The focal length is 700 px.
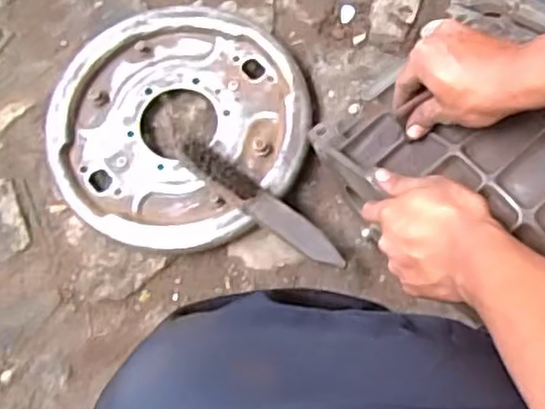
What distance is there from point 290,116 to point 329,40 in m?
0.140

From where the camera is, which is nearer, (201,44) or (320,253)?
(320,253)

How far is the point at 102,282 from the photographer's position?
2.616 feet

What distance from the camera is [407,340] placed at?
369 millimetres

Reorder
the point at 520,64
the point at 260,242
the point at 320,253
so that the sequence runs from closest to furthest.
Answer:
the point at 520,64
the point at 320,253
the point at 260,242

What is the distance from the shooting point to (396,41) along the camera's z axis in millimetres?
866

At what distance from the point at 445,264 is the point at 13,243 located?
512mm

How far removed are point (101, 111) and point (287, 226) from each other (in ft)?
0.897

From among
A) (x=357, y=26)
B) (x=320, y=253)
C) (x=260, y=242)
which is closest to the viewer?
(x=320, y=253)

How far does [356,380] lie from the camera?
31.4cm

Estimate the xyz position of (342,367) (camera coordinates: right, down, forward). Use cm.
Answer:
(3.2, 7.4, 32.0)

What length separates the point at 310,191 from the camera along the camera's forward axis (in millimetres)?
822

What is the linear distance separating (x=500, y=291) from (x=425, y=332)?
0.053 meters

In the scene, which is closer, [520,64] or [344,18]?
[520,64]

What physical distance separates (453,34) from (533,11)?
0.152m

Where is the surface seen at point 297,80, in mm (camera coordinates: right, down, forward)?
(30, -146, 824)

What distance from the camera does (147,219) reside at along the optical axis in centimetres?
80.1

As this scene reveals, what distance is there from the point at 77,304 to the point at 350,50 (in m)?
0.439

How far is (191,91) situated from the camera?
0.862 metres

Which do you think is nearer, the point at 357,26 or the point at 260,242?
the point at 260,242

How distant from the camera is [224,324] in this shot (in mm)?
327

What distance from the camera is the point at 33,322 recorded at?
800 millimetres

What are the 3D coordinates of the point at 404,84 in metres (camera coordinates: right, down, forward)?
(0.112, -0.102, 0.586)
